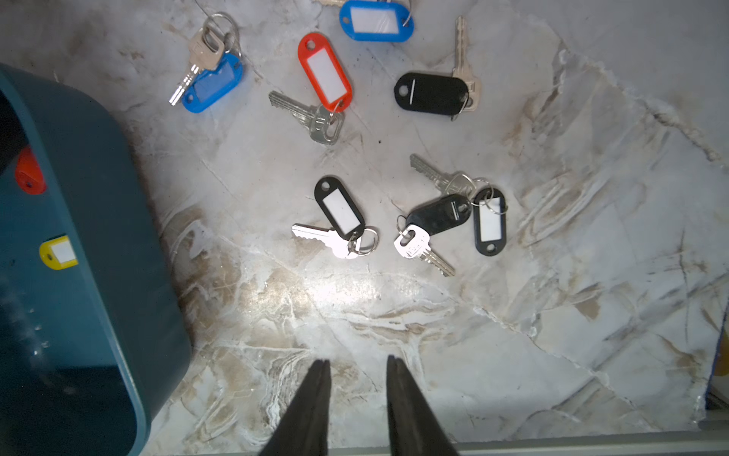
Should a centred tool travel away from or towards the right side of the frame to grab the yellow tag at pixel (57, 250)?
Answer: Away from
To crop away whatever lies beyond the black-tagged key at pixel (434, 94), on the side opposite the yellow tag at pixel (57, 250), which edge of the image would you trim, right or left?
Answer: Right
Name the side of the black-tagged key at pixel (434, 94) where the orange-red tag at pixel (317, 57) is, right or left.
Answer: Left
